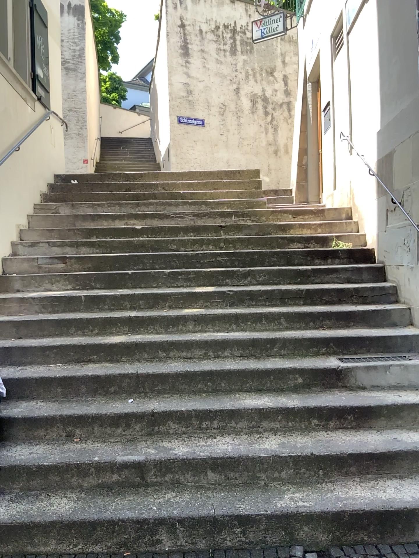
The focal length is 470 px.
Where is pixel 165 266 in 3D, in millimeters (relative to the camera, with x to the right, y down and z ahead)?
(-431, -111, 4516)

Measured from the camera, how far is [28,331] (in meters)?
3.72

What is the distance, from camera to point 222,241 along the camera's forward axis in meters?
4.95

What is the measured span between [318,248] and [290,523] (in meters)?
2.92

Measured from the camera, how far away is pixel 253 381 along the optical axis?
3186mm

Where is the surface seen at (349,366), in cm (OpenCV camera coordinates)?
(98, 63, 330)

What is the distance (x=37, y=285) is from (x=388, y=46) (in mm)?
3735

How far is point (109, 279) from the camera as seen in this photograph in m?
4.35

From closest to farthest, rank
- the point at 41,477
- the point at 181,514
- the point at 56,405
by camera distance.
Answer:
the point at 181,514, the point at 41,477, the point at 56,405

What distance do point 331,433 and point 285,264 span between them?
6.69ft

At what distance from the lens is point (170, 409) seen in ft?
9.72

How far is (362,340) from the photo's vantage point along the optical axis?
3.58 m

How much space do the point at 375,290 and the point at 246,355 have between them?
4.75 feet

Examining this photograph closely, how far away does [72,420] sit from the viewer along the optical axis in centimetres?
291

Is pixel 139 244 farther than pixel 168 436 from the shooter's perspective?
Yes

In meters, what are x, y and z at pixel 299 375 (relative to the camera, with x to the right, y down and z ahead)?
(0.61, 0.68, 3.23)

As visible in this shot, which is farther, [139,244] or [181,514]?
[139,244]

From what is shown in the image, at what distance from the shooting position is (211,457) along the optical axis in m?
2.62

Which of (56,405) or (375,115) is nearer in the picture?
(56,405)

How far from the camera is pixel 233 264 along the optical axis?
4.53 meters

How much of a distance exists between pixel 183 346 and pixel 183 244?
165 centimetres

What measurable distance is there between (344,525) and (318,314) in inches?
70.9

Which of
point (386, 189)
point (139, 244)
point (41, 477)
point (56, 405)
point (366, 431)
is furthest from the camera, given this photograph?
point (139, 244)
